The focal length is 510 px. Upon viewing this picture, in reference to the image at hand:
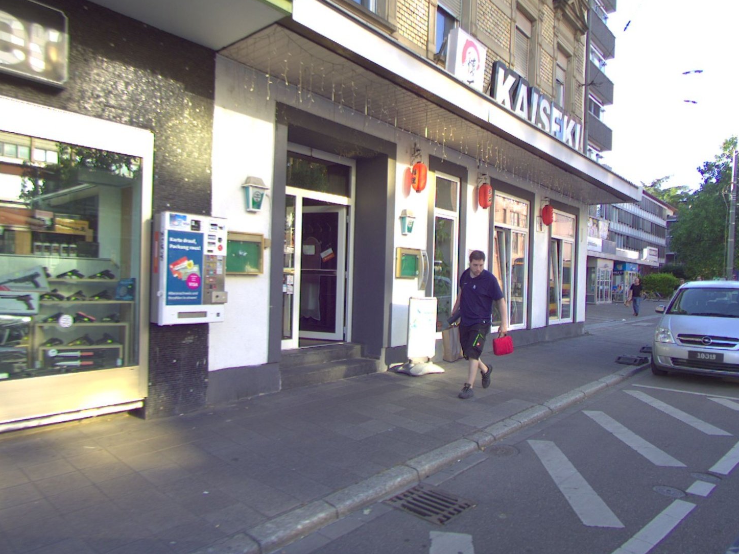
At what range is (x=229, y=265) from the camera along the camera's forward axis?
5531 millimetres

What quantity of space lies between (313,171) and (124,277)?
4.43m

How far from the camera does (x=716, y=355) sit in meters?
7.87

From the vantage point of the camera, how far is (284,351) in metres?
6.82

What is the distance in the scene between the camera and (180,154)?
5017mm

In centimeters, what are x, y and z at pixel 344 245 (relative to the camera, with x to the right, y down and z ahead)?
(-40, -49, 808)

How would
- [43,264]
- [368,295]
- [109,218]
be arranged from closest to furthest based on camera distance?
[43,264]
[109,218]
[368,295]

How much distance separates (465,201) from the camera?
30.7 feet

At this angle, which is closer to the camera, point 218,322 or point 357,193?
point 218,322

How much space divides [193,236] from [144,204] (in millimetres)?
532

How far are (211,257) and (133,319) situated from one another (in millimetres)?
987

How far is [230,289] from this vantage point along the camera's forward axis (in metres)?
5.60

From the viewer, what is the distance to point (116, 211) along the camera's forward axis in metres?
5.43

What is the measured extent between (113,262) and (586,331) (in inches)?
506

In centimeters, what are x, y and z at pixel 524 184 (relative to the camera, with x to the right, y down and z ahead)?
(340, -196, 1130)

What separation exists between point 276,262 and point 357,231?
7.39ft

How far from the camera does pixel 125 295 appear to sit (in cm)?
499

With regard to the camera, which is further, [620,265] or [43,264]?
[620,265]

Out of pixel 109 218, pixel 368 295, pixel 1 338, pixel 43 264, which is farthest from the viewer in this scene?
pixel 368 295

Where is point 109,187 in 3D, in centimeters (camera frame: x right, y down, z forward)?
(-244, -81, 467)

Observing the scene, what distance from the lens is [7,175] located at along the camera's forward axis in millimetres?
6138

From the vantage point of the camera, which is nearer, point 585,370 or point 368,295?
point 368,295

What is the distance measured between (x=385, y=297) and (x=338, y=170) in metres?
2.22
